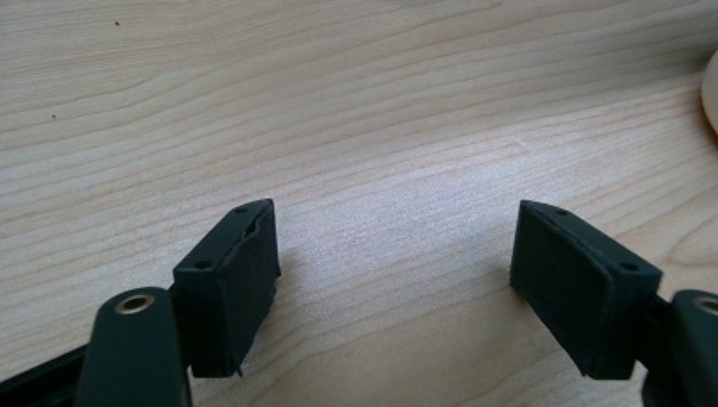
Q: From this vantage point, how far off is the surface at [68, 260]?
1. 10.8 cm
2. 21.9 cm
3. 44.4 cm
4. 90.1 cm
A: 1.
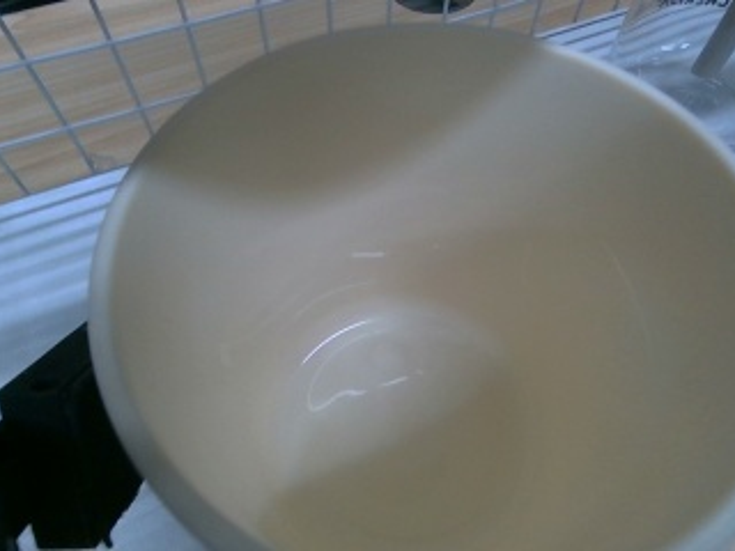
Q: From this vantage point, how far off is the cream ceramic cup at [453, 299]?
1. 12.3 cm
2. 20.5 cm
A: 1.
